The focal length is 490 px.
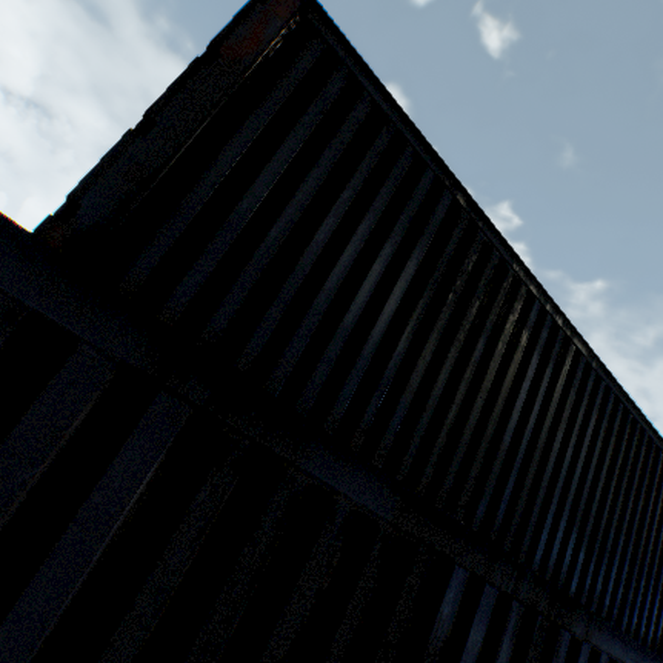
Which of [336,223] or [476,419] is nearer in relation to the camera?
[336,223]

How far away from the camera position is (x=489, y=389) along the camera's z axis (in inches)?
197

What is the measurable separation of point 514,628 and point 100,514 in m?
2.42

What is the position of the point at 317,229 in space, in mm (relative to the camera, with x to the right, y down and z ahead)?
(-90, -804, 3809)

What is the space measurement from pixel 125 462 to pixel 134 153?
2074mm

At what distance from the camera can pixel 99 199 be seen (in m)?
2.91

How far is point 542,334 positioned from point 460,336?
4.61 feet

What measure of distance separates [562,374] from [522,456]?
46.5 inches

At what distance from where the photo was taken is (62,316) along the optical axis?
1565 millimetres

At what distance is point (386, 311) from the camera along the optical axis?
4198mm

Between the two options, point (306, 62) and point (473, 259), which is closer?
point (306, 62)

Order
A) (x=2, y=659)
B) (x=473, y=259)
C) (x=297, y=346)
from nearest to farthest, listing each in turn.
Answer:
(x=2, y=659)
(x=297, y=346)
(x=473, y=259)

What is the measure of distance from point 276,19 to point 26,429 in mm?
3314

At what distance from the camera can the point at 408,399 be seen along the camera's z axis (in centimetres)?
434

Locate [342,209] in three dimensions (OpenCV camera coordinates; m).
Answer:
(0.10, -1.00, 3.94)

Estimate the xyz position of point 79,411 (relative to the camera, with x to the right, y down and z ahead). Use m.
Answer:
(-0.78, 0.24, 1.61)

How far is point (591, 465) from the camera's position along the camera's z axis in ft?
20.0

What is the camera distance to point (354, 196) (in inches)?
158

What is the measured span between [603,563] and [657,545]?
1.63 m

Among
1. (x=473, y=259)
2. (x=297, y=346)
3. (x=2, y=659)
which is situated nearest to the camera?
(x=2, y=659)

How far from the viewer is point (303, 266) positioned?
147 inches

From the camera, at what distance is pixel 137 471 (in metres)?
1.70
